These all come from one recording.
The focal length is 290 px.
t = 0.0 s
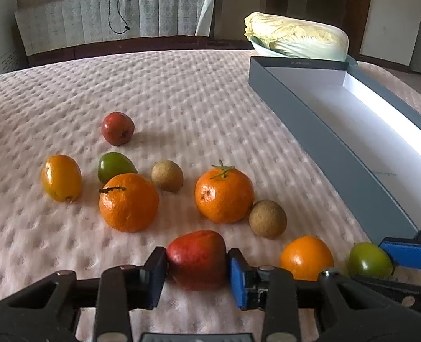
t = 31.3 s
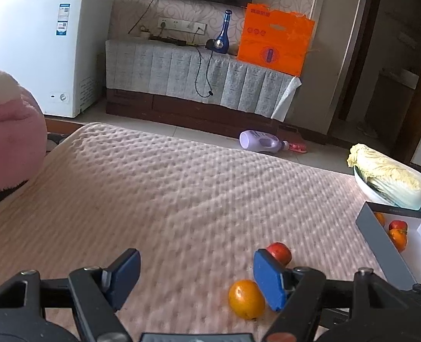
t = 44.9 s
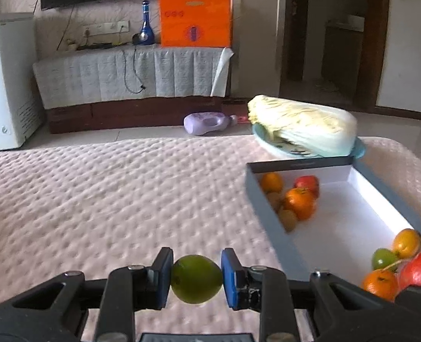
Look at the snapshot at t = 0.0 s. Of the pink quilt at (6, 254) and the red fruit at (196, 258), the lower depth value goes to the red fruit.
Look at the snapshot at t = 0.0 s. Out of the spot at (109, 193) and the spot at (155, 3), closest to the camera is the spot at (109, 193).
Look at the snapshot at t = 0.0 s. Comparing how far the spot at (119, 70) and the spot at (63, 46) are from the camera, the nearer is the spot at (119, 70).
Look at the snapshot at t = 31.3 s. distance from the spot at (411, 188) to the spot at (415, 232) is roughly 0.09 m
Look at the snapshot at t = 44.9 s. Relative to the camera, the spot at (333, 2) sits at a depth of 2.87 m.
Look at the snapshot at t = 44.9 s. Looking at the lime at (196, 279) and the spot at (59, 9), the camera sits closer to the lime at (196, 279).
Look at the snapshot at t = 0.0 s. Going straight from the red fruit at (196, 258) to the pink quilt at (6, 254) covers 0.14 m.
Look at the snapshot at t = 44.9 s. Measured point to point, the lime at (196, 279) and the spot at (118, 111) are 1.73 m apart.
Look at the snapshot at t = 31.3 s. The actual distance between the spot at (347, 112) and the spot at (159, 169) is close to 3.43 m.
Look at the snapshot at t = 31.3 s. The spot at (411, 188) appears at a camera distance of 0.48 m.
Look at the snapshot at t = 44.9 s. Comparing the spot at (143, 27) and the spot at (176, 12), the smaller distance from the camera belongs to the spot at (176, 12).
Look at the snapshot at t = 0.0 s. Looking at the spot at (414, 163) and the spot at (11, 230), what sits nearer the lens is the spot at (11, 230).
